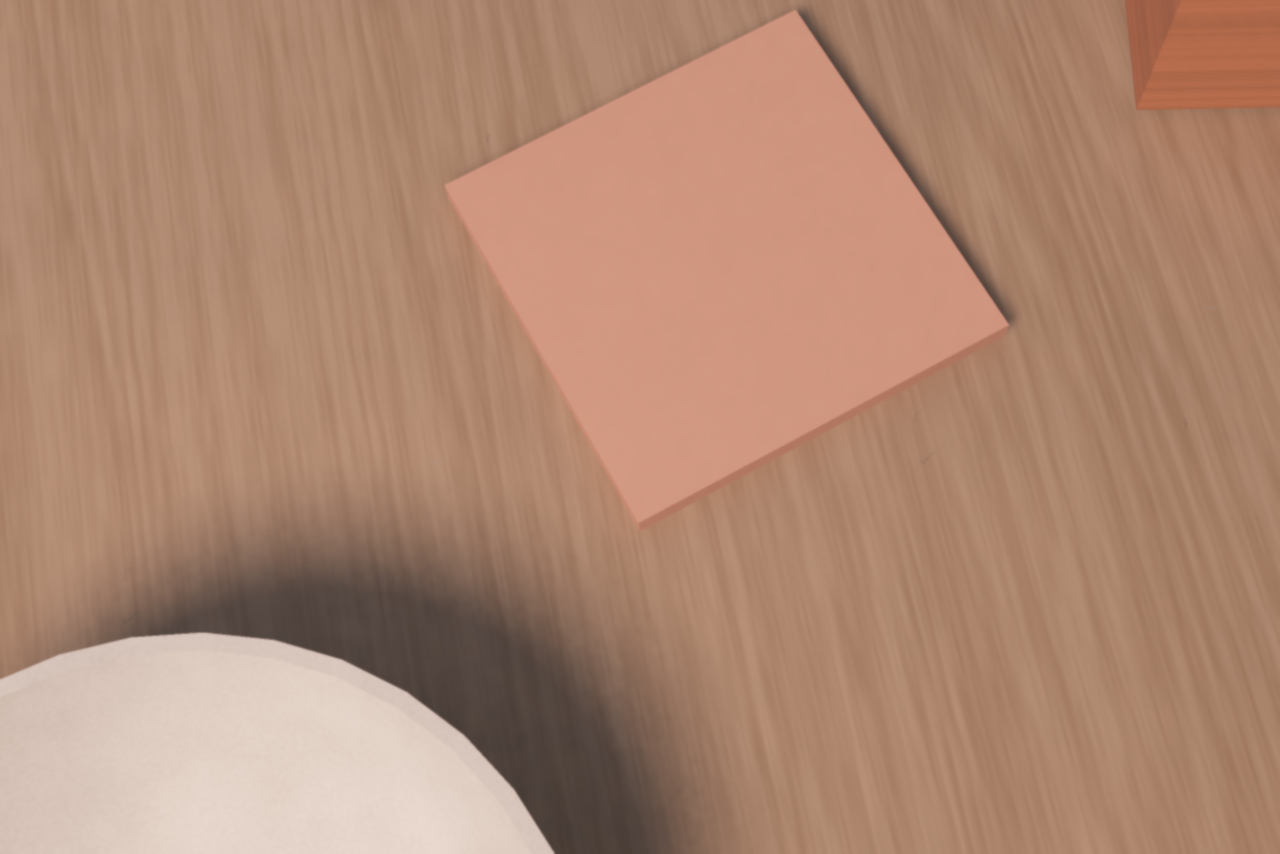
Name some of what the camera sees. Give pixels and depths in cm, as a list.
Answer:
- tile (722, 267): 38.2 cm

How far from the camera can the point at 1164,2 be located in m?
0.369

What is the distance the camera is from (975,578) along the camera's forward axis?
363 millimetres

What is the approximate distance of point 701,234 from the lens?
0.385 metres

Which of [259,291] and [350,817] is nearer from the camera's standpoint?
[350,817]

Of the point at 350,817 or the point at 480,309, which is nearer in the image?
the point at 350,817

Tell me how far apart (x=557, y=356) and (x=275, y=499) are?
2.47 inches

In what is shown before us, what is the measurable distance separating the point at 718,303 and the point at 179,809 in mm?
142

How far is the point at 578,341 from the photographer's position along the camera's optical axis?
1.239ft

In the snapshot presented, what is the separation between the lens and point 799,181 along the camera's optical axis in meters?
0.388

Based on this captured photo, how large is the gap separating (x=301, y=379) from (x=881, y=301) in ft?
0.388

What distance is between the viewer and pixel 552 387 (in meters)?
0.380

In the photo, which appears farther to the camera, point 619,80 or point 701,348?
point 619,80

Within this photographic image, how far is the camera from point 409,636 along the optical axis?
1.194 feet

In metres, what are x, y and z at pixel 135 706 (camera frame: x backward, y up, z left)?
(-0.330, -0.049, 0.088)

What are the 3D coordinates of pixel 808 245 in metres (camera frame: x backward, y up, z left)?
(-0.383, 0.037, -0.034)

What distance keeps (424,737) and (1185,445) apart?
16.1 centimetres

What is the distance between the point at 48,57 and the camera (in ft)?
1.352
